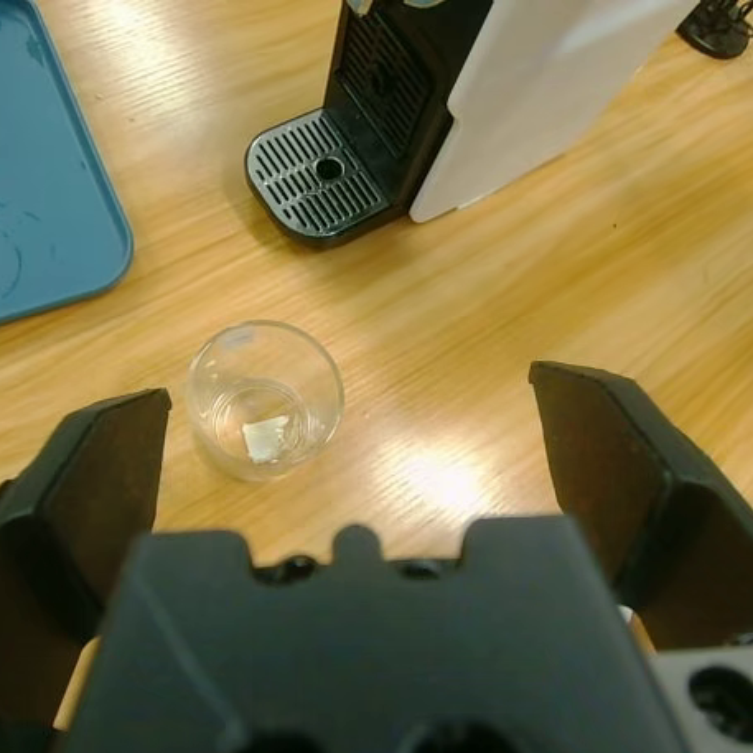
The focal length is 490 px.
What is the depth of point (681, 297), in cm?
40.2
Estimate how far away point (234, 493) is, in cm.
29.3
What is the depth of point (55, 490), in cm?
7.5
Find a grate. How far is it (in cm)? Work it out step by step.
Position in the image: (304, 168)
Edge pixels: (275, 127), (345, 228)
Size in the image = √((345 - 275)² + (228 - 127)²) = 123 px
Physical size ≈ 8.2 cm
Depth = focal length × physical size / size in the image = 490 × 8.2 / 123 = 32.7 cm
